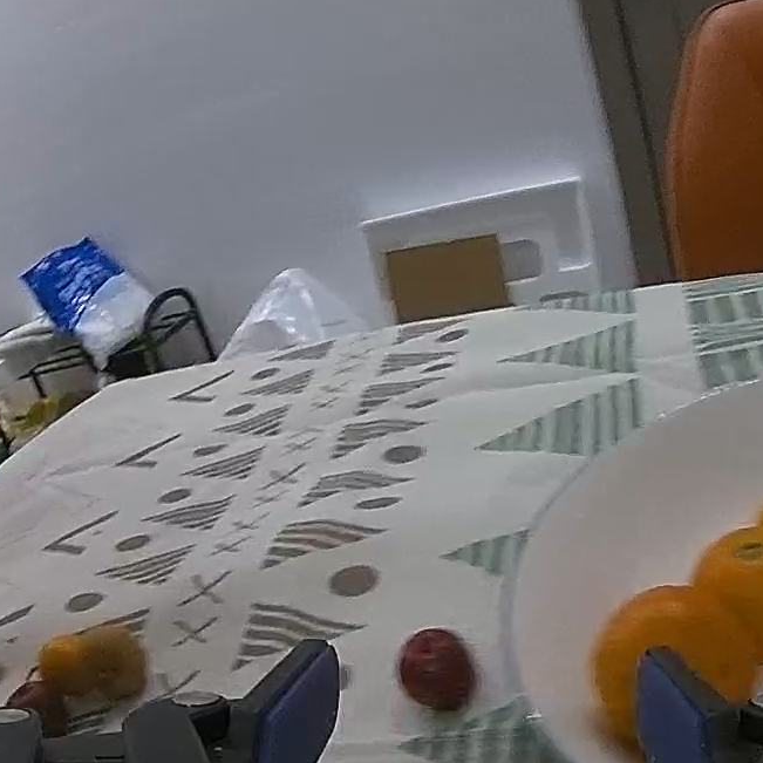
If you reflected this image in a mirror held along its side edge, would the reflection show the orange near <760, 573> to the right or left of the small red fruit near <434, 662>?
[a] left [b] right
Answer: a
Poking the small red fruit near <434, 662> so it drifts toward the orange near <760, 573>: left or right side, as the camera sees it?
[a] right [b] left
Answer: b
